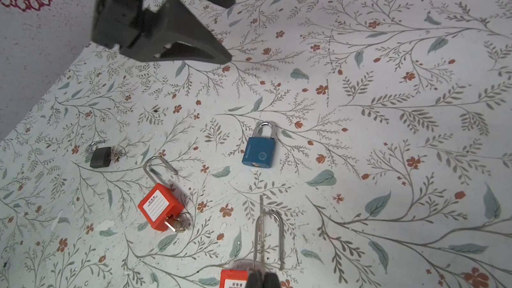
<question>Would a hand coming straight in from the left edge of the frame pass the blue padlock at (258, 156)'s horizontal position before reaching the red padlock at (160, 206)'s?</question>
<answer>No.</answer>
<question>Which way would you flick the blue padlock at (258, 156), left or right from the camera's view, to widen its gap to the red padlock at (160, 206)?</question>
<answer>Right.</answer>
